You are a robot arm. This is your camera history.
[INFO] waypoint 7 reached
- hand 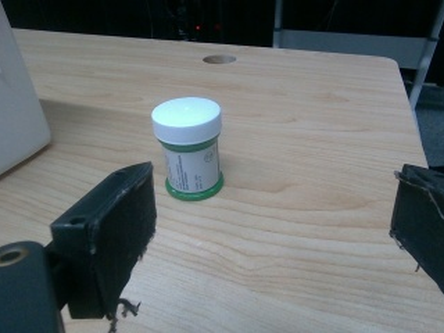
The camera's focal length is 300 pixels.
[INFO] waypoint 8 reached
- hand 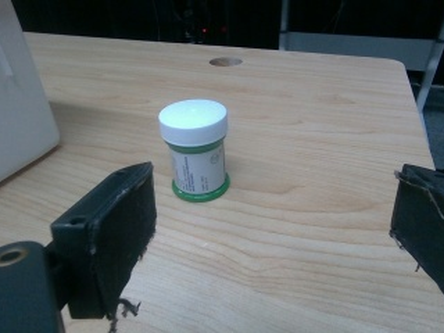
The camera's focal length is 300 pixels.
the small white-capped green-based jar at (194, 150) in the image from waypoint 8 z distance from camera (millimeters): 175
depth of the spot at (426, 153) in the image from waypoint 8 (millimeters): 227
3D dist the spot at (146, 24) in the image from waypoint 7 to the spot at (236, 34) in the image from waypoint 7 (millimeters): 459
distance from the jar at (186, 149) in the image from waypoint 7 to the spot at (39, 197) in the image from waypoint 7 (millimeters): 108
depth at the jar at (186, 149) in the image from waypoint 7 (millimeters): 173
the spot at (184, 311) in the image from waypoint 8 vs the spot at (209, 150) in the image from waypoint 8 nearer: spot at (184, 311) in the image from waypoint 8
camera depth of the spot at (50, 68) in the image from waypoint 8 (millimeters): 454
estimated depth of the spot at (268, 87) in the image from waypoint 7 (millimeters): 352
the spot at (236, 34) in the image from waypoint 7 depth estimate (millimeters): 1598
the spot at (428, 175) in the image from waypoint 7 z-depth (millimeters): 81
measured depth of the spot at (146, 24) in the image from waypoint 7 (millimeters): 1531
